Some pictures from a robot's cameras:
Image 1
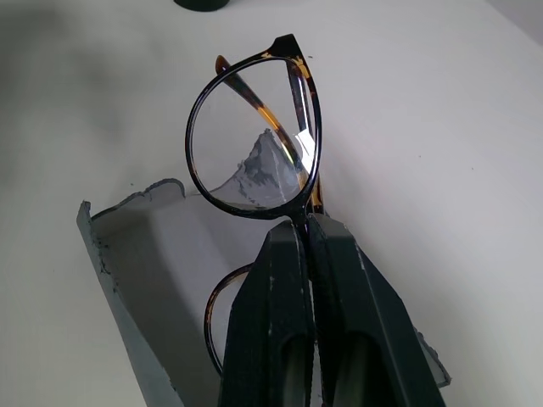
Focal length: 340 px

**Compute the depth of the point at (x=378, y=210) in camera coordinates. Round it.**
Maybe 22 cm.

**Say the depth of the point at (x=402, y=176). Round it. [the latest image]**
24 cm from the camera.

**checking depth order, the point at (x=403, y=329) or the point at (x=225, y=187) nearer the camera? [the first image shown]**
Should be the point at (x=403, y=329).

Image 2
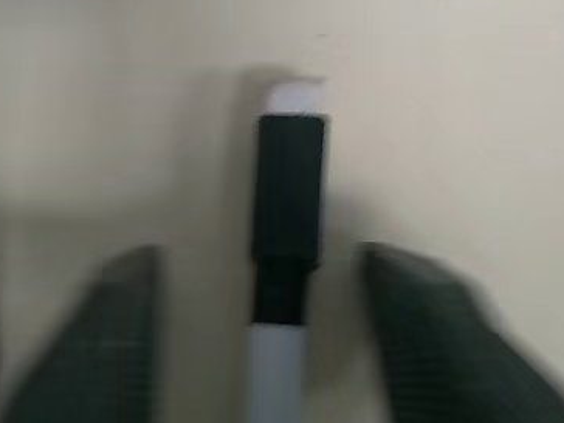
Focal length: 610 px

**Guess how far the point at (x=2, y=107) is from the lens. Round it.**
Around 11 cm.

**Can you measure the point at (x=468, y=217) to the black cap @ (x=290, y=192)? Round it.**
Estimated: 3 cm.

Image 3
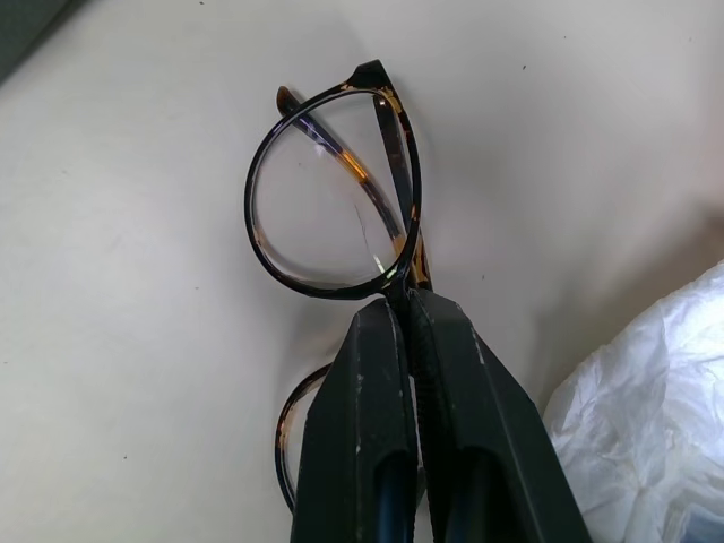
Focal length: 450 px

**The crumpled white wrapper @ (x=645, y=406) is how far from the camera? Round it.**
11 cm or so.

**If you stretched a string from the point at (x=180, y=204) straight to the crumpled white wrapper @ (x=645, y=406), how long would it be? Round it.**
Close to 13 cm.

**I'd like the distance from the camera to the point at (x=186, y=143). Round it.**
Somewhere near 12 cm.

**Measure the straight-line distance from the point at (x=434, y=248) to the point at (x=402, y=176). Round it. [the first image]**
roughly 6 cm

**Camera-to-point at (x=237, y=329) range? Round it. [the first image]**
About 6 cm.

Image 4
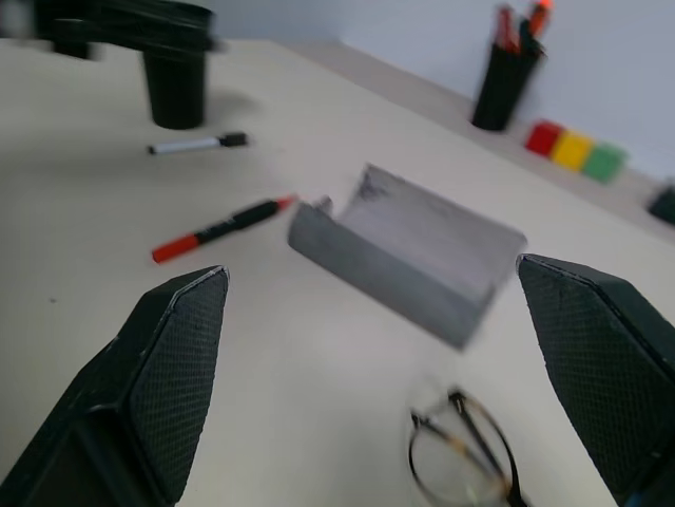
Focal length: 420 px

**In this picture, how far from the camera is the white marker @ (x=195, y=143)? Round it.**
Somewhere near 44 cm.

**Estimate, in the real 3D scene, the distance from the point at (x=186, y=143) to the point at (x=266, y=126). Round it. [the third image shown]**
My estimate is 2 cm.

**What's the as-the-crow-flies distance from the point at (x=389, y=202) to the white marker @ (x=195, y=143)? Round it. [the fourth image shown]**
My estimate is 22 cm.

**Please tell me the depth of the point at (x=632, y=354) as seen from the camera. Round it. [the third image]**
Around 11 cm.

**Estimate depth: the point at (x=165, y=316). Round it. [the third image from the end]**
10 cm.

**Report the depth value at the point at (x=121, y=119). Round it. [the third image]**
I'd say 12 cm.

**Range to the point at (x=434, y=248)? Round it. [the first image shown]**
21 cm from the camera.

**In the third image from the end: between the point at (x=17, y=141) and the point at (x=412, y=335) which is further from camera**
the point at (x=17, y=141)

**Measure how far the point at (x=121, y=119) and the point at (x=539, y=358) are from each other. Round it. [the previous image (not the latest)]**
That's roughly 13 cm.

